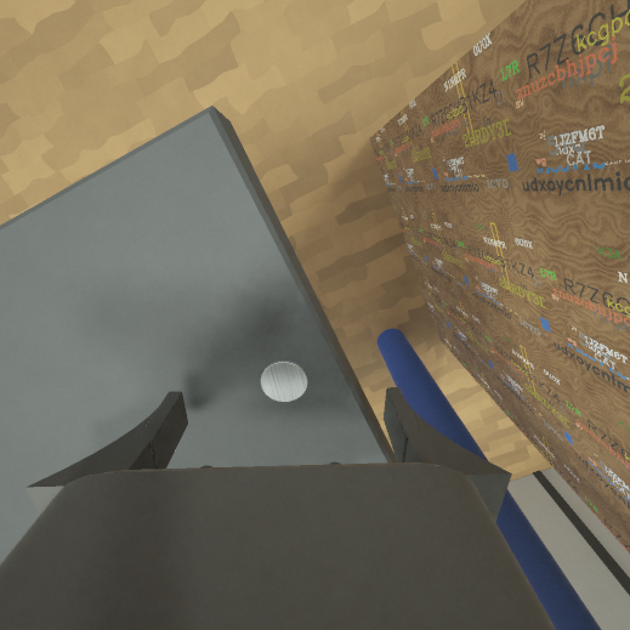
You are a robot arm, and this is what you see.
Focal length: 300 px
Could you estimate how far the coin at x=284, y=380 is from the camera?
5.5 in.
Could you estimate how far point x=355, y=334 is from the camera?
37.3 in.
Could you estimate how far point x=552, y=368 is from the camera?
15.1 in.
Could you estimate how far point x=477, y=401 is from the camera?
41.6 in.
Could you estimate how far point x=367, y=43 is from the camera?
26.3 in.
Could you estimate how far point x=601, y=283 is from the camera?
9.9 in.
